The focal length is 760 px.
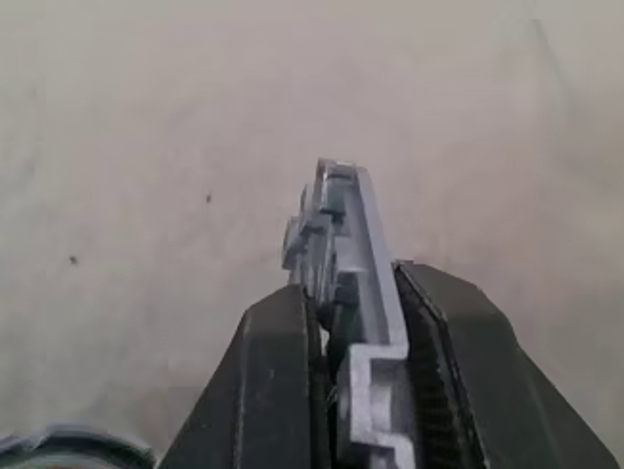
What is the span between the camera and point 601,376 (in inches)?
4.90

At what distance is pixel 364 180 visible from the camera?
10.6 cm

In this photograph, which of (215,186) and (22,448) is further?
(215,186)

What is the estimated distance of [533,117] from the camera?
152 millimetres

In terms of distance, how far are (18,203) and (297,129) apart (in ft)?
0.441

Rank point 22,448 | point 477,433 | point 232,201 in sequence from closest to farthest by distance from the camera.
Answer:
point 477,433, point 22,448, point 232,201

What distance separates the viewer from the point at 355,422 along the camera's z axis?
0.067m

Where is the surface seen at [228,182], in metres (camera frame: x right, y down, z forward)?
(-0.022, -0.014, 0.200)

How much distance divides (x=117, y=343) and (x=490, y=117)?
11.4 centimetres

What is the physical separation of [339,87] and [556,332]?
87mm

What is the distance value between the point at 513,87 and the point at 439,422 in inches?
4.23

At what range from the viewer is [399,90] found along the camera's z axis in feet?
0.582

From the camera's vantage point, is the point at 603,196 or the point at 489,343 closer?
the point at 489,343

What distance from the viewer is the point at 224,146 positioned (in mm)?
208

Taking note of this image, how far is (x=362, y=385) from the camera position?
0.070m

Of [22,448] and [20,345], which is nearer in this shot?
[22,448]

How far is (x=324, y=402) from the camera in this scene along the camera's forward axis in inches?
2.78

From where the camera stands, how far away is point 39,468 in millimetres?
127

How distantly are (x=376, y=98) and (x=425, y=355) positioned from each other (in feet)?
0.382

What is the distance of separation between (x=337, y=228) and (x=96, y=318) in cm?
13.2

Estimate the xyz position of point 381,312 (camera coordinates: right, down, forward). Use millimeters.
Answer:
(7, 8, 78)

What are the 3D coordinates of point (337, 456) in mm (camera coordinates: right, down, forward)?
(2, 20, 69)

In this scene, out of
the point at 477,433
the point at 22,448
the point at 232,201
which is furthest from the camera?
the point at 232,201
